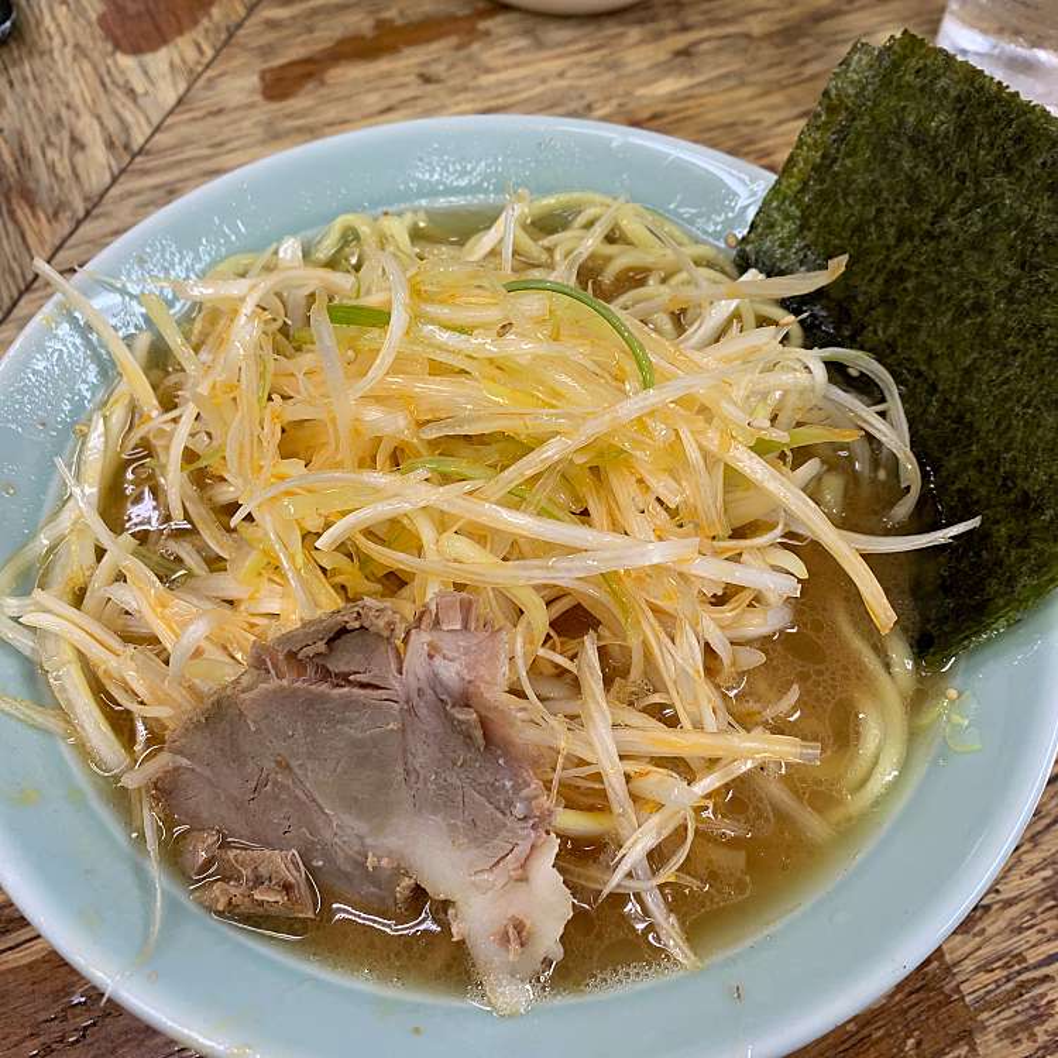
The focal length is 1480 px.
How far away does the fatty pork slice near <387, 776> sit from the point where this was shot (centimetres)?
28.1
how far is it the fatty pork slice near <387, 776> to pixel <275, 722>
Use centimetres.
2.4
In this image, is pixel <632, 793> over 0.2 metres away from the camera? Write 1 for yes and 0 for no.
1
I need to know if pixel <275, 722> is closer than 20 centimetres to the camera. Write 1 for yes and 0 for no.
0
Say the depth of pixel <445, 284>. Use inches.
13.2
